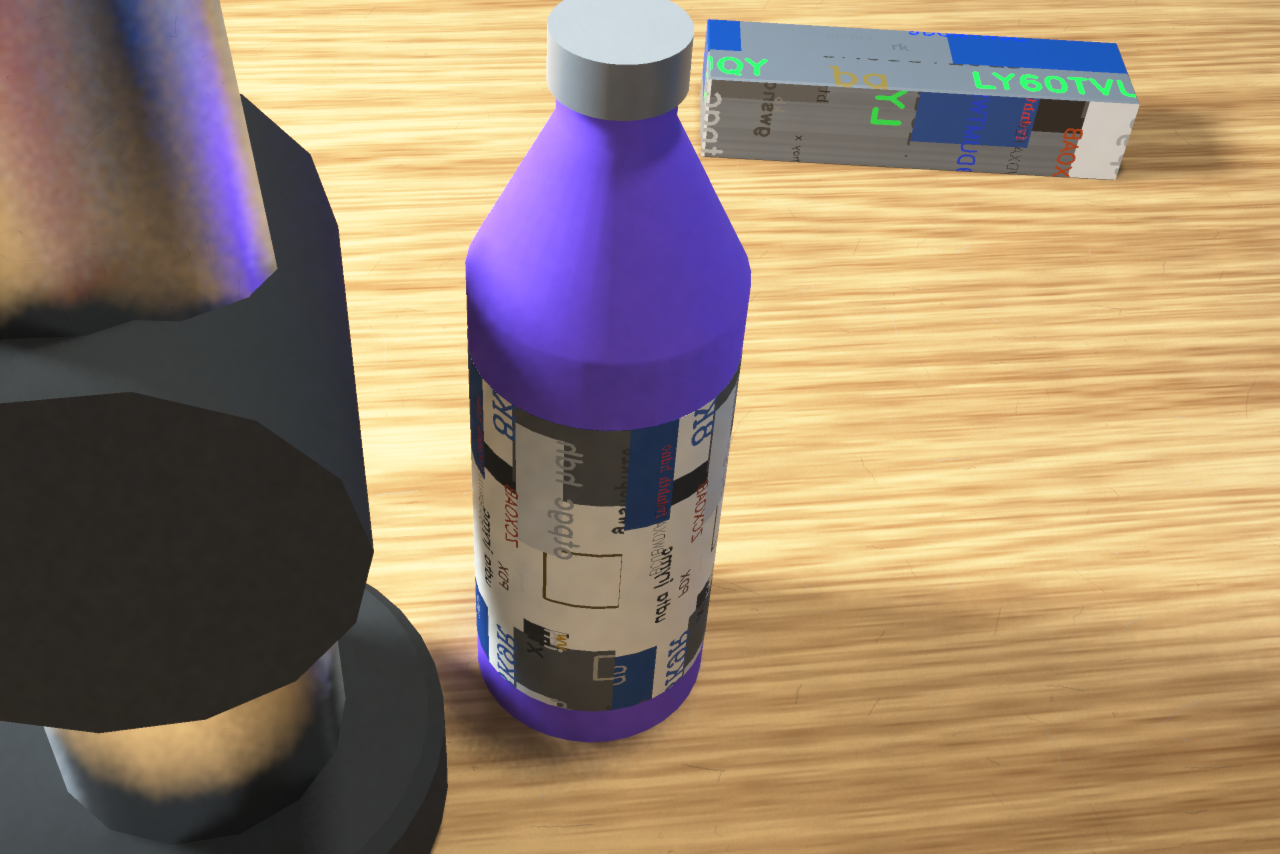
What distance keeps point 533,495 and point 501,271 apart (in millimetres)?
59

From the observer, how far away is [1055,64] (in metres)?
0.638

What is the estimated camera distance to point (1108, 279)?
23.62 inches

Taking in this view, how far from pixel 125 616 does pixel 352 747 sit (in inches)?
4.55

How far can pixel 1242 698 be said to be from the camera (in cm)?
45.9

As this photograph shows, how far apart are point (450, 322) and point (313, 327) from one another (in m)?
0.266

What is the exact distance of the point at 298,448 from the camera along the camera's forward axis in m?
0.266

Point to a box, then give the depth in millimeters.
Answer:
[914, 100], 622 millimeters

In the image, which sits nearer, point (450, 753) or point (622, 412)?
point (622, 412)

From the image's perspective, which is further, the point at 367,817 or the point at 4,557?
the point at 367,817

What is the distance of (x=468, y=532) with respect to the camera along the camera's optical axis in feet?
1.607

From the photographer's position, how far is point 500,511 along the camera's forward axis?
384 mm

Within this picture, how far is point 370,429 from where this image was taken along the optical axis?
520 millimetres

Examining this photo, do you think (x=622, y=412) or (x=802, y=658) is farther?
(x=802, y=658)

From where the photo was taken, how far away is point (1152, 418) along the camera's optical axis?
0.545 meters

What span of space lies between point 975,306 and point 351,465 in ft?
1.150

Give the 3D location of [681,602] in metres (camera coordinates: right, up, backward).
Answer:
(0.011, -0.046, -0.407)

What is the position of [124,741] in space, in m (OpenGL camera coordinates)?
(-0.113, -0.069, -0.340)
